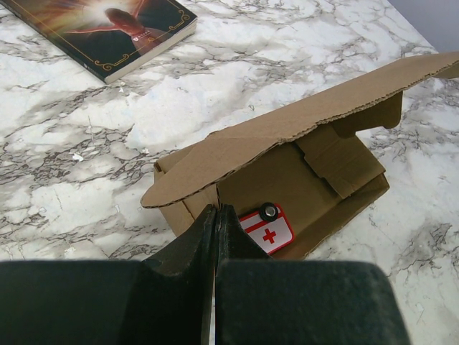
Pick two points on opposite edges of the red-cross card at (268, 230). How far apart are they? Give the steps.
Real size ~ 3.5 cm
Edges: (258, 210), (278, 249)
Apparent size = sqrt((278 - 258)**2 + (249 - 210)**2) = 44 px
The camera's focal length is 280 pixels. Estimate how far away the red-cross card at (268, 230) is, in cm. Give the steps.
Distance = focal length * real size / apparent size = 280 * 3.5 / 44 = 22.3 cm
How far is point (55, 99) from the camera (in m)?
0.255
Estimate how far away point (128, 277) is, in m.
0.032
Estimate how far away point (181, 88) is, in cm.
30.4
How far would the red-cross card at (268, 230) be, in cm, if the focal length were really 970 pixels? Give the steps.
Distance = focal length * real size / apparent size = 970 * 3.5 / 44 = 77.2 cm
